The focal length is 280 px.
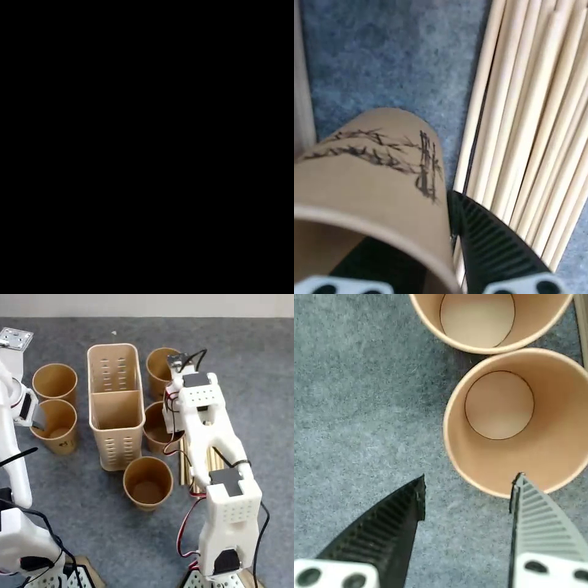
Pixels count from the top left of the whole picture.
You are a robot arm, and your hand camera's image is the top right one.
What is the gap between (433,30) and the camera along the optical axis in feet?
0.41

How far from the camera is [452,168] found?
15.0cm

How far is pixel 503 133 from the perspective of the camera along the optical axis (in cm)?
14.0

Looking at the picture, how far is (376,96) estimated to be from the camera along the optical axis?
0.448ft

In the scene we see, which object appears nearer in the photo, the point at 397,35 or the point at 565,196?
the point at 397,35

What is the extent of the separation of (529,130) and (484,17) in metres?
0.06

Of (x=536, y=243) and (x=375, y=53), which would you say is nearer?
(x=375, y=53)

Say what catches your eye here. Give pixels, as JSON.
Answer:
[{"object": "printed paper cup", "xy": [378, 165]}]

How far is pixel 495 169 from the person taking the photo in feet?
0.49

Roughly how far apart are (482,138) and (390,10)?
73 mm

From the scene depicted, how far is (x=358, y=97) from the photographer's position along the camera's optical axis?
0.14m

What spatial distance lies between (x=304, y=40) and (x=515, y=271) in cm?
12.8

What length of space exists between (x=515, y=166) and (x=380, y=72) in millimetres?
84

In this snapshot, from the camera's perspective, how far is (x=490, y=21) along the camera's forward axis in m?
0.12

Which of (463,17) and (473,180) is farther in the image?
(473,180)

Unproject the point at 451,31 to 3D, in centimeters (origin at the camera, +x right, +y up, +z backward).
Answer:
(0.5, 5.2, -12.5)

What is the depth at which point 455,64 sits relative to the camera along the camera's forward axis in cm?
13.0

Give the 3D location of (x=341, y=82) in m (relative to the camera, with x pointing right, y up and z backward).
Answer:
(-0.046, 0.030, -0.135)
